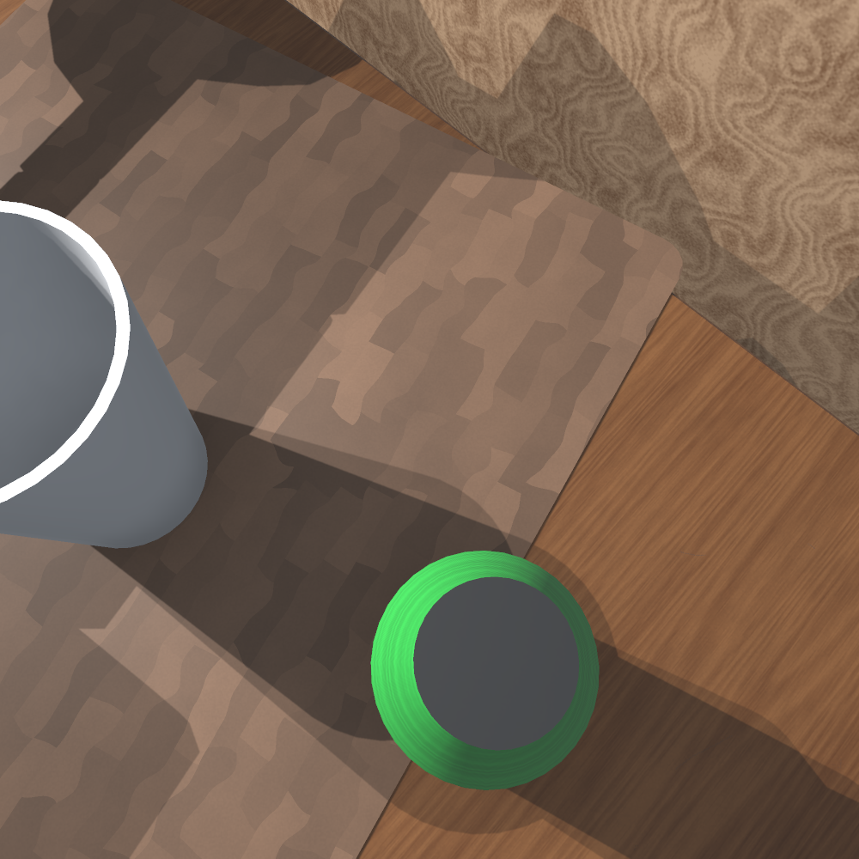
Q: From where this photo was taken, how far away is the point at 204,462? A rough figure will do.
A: ~0.25 m
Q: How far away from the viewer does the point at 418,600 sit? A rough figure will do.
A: ~0.16 m
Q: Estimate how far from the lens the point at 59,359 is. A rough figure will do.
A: ~0.23 m
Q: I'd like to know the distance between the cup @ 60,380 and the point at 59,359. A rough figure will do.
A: ~0.01 m
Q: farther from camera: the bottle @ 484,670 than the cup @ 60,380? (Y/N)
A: N
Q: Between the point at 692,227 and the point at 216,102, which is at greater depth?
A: the point at 692,227
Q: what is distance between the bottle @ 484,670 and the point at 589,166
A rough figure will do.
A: ~0.62 m
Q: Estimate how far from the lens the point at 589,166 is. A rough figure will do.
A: ~0.67 m
